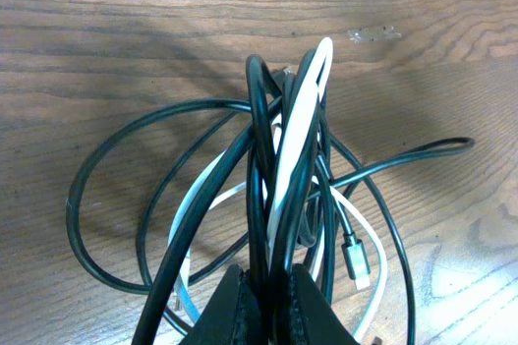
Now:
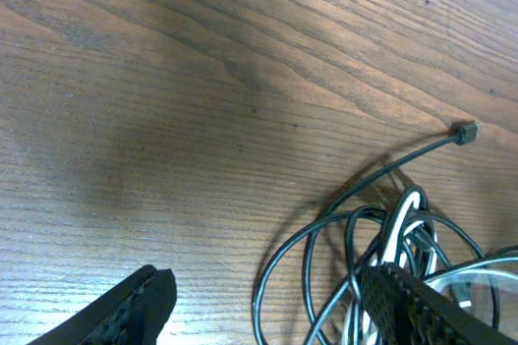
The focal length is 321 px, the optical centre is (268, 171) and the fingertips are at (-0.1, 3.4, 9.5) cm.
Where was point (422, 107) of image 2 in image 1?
[221, 75]
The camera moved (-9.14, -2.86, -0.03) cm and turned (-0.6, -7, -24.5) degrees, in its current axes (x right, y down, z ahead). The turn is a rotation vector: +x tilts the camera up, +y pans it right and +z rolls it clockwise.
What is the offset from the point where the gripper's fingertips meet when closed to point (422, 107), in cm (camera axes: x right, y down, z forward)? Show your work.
Match in image 1: (221, 75)
Lens distortion: small
With the camera's turn undone = (221, 75) rotated by (0.6, 7, 24.5) degrees = (304, 69)
Shift in x = 304 − 422 = -118 px
Pixels from centre = 304 − 268 = 36 px
Depth = (focal length × move right − pixels from centre × move ahead) ÷ shift = (321 × (-9.14) − 36 × (-0.03)) ÷ (-118) = (-2933.94 − (-1.08)) ÷ (-118) = -2932.86 ÷ (-118) = 24.9 cm
Right of the camera = (x − centre x) × depth ÷ focal length = (422 − 268) × 24.9 ÷ 321 = 11.9 cm
Down from the camera = (y − centre y) × depth ÷ focal length = (107 − 171) × 24.9 ÷ 321 = -5.0 cm
From the fingertips = (right, down, depth) − fingertips = (11.9, -5.0, 24.9) − (-0.1, 3.4, 9.5) = (12.0, -8.4, 15.4) cm
Between the fingers? no
